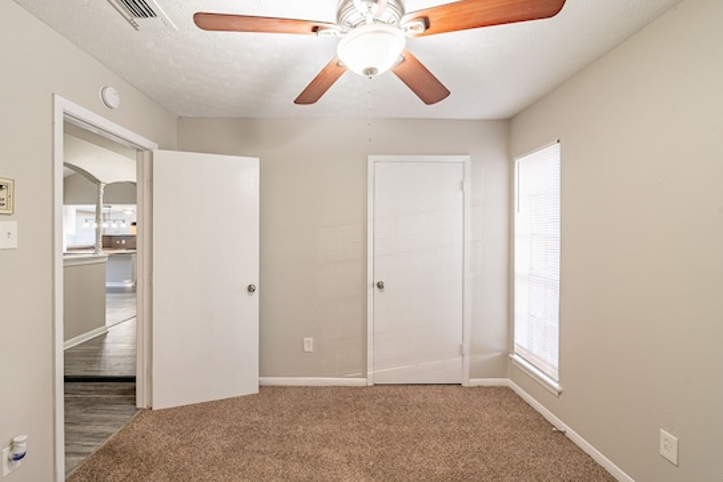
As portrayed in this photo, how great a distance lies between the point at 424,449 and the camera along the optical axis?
2.09m

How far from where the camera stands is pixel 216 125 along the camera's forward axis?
9.30 ft

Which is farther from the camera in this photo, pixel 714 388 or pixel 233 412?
pixel 233 412

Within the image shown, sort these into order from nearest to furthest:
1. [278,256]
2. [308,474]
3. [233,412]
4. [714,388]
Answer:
[714,388]
[308,474]
[233,412]
[278,256]

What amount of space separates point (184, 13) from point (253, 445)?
2.45 metres

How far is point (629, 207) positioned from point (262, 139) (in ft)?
8.63

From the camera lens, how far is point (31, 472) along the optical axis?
57.5 inches

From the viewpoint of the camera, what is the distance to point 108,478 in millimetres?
1721

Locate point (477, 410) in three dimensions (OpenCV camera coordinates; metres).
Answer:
(0.87, 1.30, 2.60)

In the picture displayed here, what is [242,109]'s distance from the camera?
8.74 ft

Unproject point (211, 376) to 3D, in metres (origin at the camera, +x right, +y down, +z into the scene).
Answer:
(-1.23, 1.09, 2.57)

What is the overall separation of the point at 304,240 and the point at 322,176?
1.96 ft

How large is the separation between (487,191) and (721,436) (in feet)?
6.70

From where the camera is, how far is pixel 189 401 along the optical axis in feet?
8.20

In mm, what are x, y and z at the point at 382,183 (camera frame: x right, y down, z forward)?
(173, -522, 2950)

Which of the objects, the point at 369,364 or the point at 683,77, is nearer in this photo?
the point at 683,77

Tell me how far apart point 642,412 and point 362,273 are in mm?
1934

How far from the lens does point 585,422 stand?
2172mm

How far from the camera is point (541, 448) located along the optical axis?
2.16m

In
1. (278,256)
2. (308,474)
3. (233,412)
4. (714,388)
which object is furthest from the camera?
(278,256)

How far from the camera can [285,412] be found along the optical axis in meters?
2.45

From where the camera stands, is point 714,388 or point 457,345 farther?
point 457,345

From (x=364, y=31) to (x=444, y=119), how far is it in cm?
201
